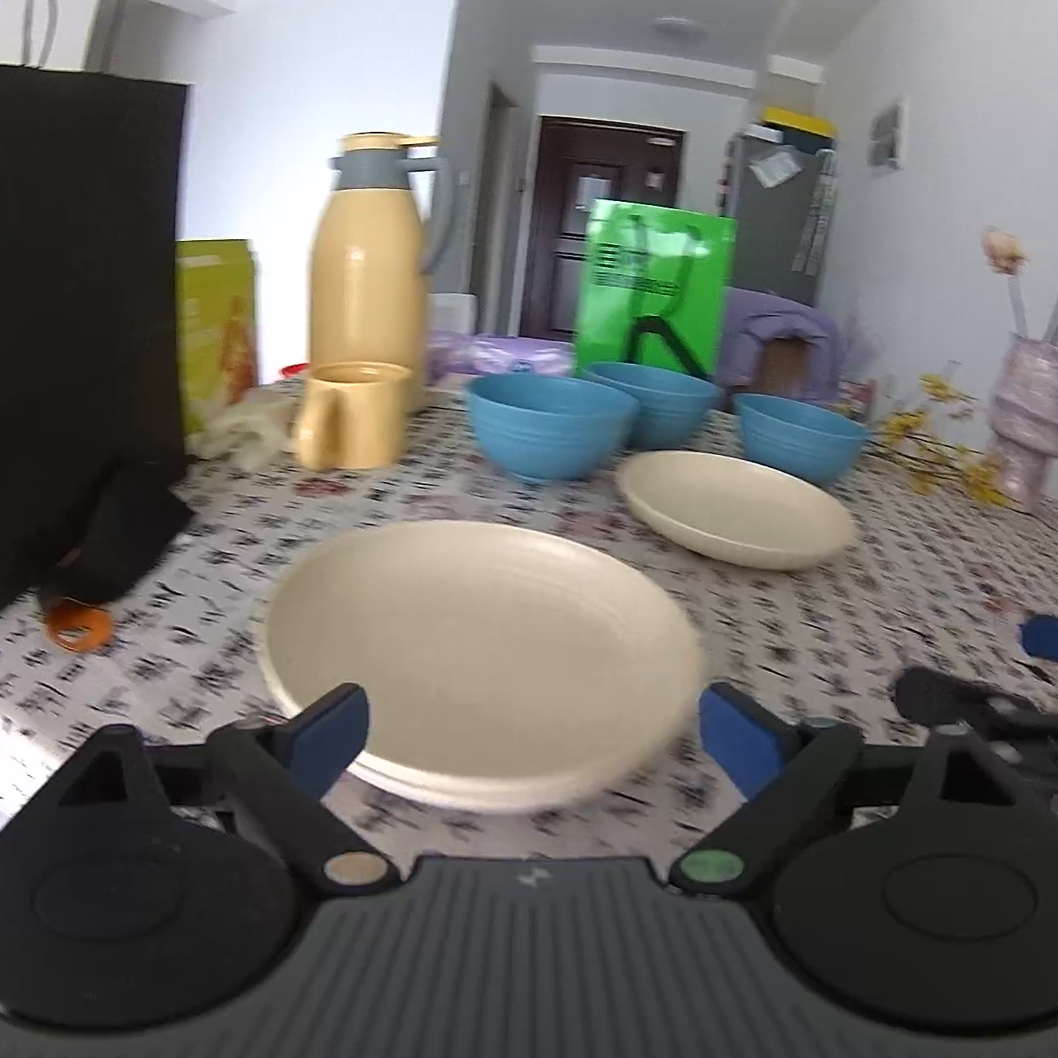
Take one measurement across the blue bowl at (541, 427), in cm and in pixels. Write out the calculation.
True size ≈ 12.7 cm
Opposite edges: (471, 423), (626, 436)
Size in the image = sqrt((626 - 471)^2 + (436 - 423)^2) = 156 px
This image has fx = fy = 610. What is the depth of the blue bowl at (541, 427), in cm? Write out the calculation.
Depth = focal length * true size / size in the image = 610 * 12.7 / 156 = 49.7 cm
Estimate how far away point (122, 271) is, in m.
0.314
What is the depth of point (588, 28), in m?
3.144
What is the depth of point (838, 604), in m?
0.383
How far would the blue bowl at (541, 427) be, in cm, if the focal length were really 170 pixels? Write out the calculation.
Depth = focal length * true size / size in the image = 170 * 12.7 / 156 = 13.8 cm
